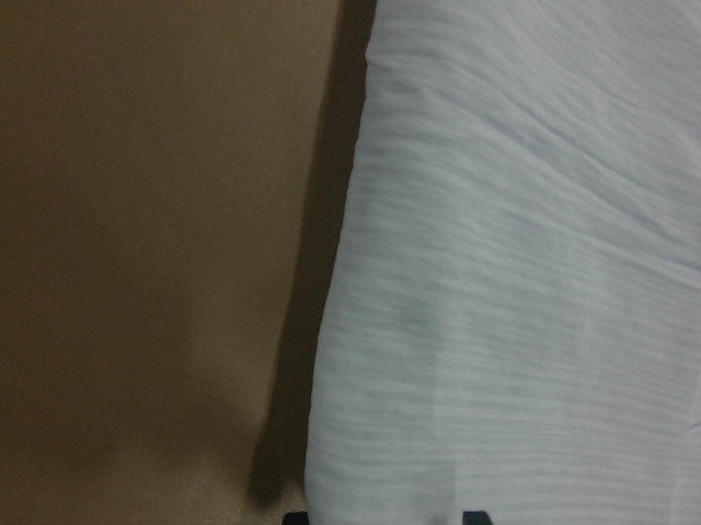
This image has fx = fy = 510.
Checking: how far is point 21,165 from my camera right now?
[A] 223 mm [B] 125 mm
[B]
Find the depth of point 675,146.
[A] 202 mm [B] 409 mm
[A]
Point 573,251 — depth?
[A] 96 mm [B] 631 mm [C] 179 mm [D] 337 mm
[C]
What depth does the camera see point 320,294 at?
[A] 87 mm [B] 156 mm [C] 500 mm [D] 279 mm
[B]
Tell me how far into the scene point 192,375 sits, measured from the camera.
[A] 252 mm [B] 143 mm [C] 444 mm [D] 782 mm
[B]
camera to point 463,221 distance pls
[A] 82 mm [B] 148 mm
[B]
